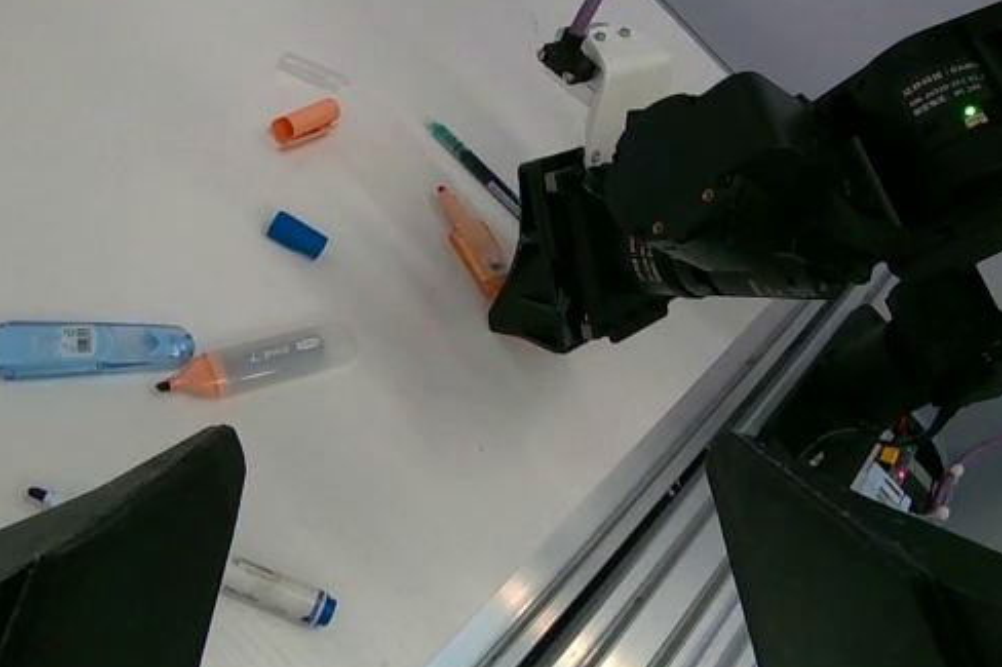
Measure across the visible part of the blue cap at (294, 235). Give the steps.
True span ≈ 3.1 cm
Edge pixels: (271, 221), (320, 250)
Apparent span = √((320 - 271)² + (250 - 221)²) = 57 px
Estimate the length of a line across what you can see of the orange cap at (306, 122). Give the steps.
True span ≈ 4.3 cm
Edge pixels: (274, 136), (339, 109)
Apparent span = √((339 - 274)² + (136 - 109)²) = 70 px
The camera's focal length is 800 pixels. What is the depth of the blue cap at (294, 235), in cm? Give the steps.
Depth = focal length × true span / apparent span = 800 × 3.1 / 57 = 43.5 cm
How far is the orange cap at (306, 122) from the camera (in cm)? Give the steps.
Depth = focal length × true span / apparent span = 800 × 4.3 / 70 = 49.1 cm
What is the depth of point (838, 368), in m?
0.572
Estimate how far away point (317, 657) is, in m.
0.355
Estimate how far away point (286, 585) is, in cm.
35.4
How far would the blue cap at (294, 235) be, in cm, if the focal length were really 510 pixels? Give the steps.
Depth = focal length × true span / apparent span = 510 × 3.1 / 57 = 27.7 cm
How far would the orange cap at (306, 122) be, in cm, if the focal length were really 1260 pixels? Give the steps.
Depth = focal length × true span / apparent span = 1260 × 4.3 / 70 = 77.4 cm
